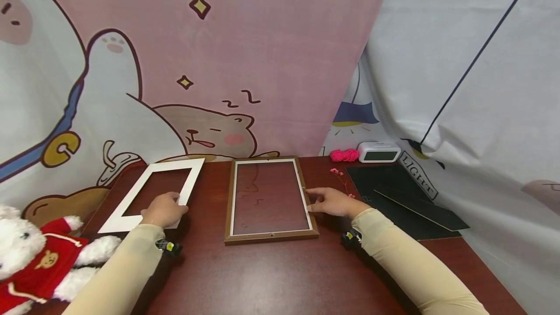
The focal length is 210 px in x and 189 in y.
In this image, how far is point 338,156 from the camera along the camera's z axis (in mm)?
748

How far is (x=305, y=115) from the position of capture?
0.614 metres

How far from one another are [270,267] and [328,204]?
0.699ft

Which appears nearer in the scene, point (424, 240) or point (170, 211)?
point (170, 211)

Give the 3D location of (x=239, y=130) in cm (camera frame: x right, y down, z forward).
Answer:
(-10.9, -9.9, 65.6)

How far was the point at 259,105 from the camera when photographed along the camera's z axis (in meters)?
0.579

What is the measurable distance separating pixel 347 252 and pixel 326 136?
1.305ft

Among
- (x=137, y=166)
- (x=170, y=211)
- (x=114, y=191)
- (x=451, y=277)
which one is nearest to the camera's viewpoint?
(x=451, y=277)

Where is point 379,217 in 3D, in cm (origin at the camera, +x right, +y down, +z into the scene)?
(22.4, 13.8, 43.6)

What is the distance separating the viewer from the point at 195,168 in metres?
0.687

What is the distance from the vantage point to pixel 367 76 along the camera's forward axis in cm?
55.3

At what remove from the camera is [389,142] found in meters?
0.740

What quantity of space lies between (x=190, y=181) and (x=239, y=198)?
15.04 inches

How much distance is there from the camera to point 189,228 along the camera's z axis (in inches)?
21.43

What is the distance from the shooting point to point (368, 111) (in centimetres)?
62.7

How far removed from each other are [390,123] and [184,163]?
2.339ft

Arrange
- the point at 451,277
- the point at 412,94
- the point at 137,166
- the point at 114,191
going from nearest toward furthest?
the point at 451,277 < the point at 412,94 < the point at 114,191 < the point at 137,166

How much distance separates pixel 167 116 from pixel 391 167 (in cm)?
78.2

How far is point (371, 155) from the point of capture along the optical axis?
0.739m

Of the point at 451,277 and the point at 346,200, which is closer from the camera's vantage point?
the point at 451,277

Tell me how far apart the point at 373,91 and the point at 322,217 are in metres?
0.426

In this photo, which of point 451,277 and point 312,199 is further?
point 312,199

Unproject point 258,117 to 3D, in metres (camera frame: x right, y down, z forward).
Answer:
(-0.048, -0.136, 0.615)
